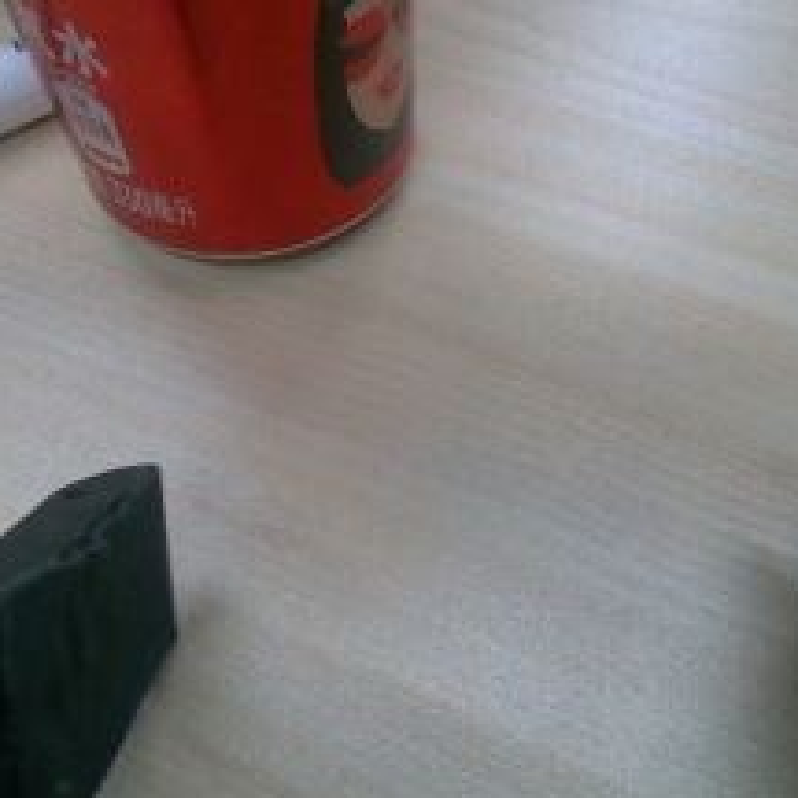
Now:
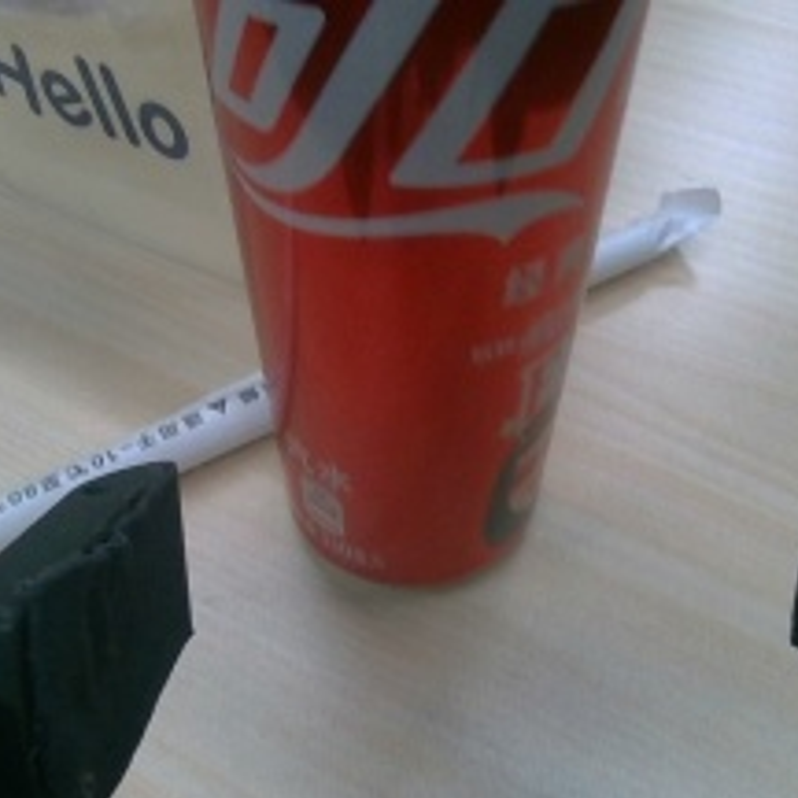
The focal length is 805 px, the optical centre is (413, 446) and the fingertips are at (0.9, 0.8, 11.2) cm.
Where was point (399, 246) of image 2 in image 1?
out of view
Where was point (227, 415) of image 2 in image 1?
out of view
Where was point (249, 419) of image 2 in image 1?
[21, 80]
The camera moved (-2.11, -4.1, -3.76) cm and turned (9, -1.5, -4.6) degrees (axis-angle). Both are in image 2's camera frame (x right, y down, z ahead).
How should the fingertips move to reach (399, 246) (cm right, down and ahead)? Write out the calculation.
Same point in image 1: out of view, so can't triangulate
Estimated depth ≈ 10.7 cm
Right of the camera = (x - centre x) × depth / focal length = (399 - 413) × 10.7 / 805 = -0.2 cm
Down from the camera = (y - centre y) × depth / focal length = (246 - 446) × 10.7 / 805 = -2.7 cm
Offset = (right, down, depth) - fingertips = (-0.2, -2.7, 10.7) - (0.9, 0.8, 11.2) = (-1.1, -3.5, -0.5) cm
Is that point where the fingertips would close? no
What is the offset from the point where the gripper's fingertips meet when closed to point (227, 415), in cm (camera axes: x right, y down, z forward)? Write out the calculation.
Same point in image 1: out of view, so can't triangulate
Estimated depth ≈ 18.8 cm
Right of the camera = (x - centre x) × depth / focal length = (227 - 413) × 18.8 / 805 = -4.3 cm
Down from the camera = (y - centre y) × depth / focal length = (415 - 446) × 18.8 / 805 = -0.7 cm
Offset = (right, down, depth) - fingertips = (-4.3, -0.7, 18.8) - (0.9, 0.8, 11.2) = (-5.2, -1.5, 7.6) cm
Is that point where the fingertips would close? no
